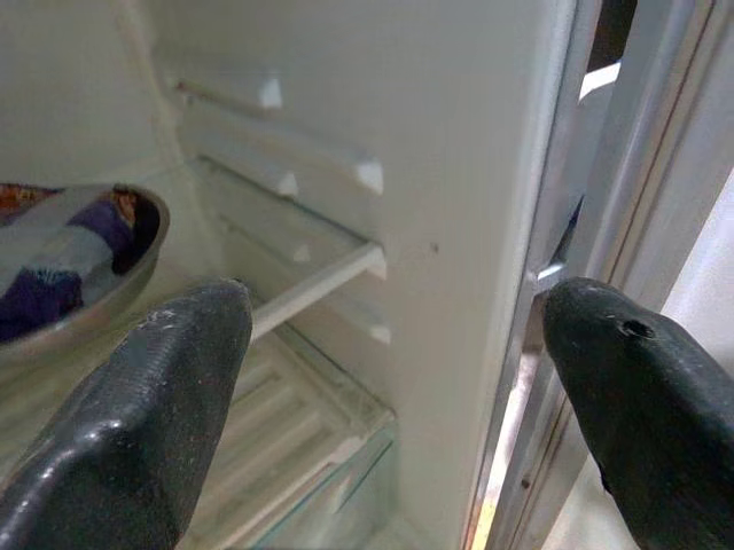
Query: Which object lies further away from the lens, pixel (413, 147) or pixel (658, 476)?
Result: Pixel (413, 147) is farther.
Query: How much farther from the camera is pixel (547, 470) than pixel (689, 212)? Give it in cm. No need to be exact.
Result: About 14 centimetres further away.
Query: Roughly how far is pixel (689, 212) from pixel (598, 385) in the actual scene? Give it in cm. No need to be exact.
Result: 13 centimetres or so.
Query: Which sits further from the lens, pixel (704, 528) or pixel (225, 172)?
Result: Pixel (225, 172) is further.
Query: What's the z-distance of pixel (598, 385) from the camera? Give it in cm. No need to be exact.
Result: 8 centimetres or so.
